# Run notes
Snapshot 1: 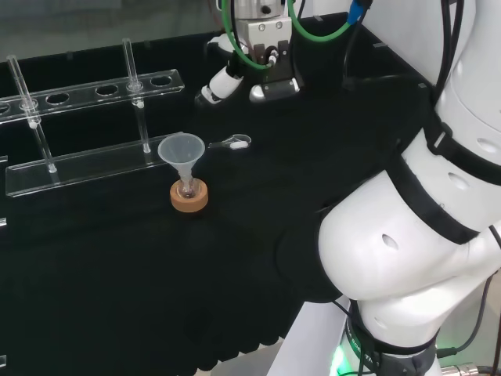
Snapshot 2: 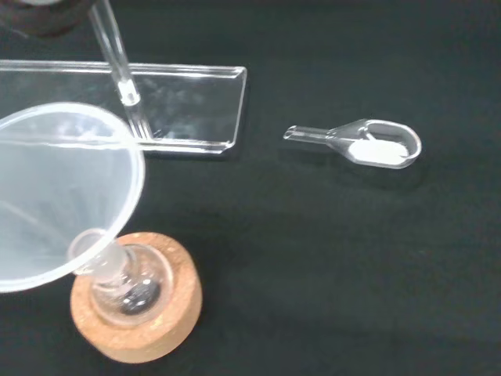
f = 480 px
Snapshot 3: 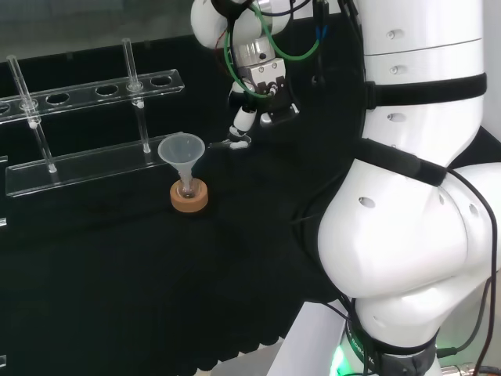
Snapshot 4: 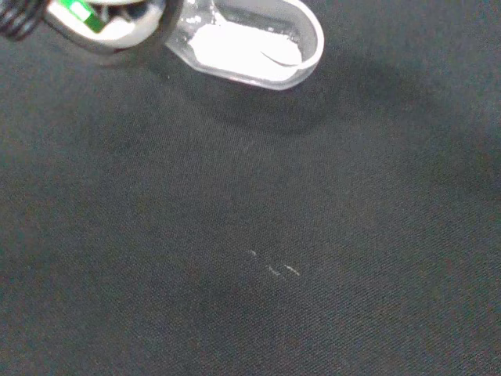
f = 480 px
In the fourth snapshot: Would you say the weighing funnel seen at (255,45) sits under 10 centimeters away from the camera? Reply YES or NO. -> NO
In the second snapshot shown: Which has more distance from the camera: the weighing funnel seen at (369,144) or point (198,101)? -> point (198,101)
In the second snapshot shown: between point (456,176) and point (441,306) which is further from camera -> point (456,176)
